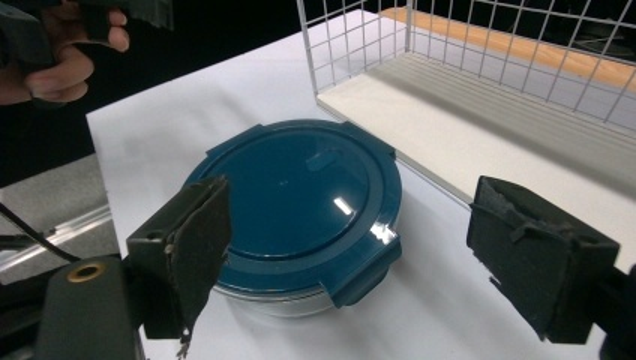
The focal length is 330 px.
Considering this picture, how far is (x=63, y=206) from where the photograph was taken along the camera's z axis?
1.30 meters

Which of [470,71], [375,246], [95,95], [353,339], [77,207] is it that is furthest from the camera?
[77,207]

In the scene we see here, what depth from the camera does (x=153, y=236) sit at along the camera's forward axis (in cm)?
6.5

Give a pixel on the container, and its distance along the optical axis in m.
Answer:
[300, 197], 0.201 m

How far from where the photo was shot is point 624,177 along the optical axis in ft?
0.80

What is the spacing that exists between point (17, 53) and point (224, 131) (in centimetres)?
22.8

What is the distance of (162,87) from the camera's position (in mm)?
496

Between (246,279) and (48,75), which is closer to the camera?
(246,279)

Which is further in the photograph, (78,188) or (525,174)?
(78,188)

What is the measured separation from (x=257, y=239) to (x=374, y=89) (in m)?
0.27

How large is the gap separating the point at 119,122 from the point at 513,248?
488 millimetres

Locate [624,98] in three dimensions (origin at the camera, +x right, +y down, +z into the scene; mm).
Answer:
(308, -82, 325)

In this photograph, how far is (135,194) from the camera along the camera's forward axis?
1.083 feet

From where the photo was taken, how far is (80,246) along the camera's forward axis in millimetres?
1167

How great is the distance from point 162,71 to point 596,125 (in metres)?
1.21

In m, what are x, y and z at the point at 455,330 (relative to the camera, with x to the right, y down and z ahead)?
(0.085, 0.093, 0.199)

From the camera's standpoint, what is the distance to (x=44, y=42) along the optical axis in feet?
0.55

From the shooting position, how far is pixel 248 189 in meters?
0.21
